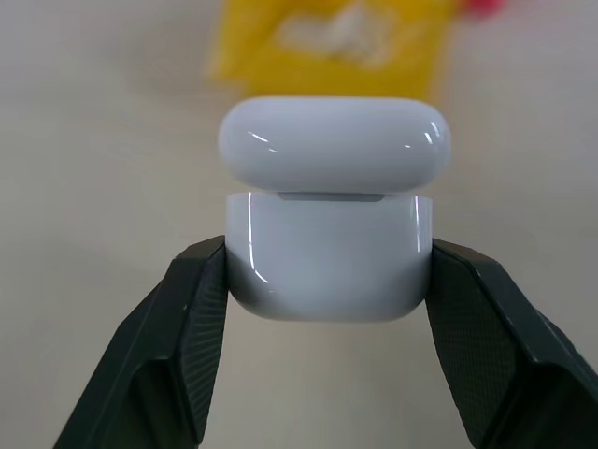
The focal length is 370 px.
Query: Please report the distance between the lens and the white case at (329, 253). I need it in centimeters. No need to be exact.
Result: The camera is 8 cm from the white case at (329, 253).
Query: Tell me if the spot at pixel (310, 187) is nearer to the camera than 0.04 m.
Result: no
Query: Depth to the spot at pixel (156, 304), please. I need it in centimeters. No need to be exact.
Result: Estimated at 7 cm.
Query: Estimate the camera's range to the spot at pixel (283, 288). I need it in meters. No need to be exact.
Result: Approximately 0.08 m.
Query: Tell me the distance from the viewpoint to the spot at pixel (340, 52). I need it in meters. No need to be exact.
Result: About 0.24 m.
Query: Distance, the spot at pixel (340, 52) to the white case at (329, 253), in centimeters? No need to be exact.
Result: Roughly 19 cm in a straight line.
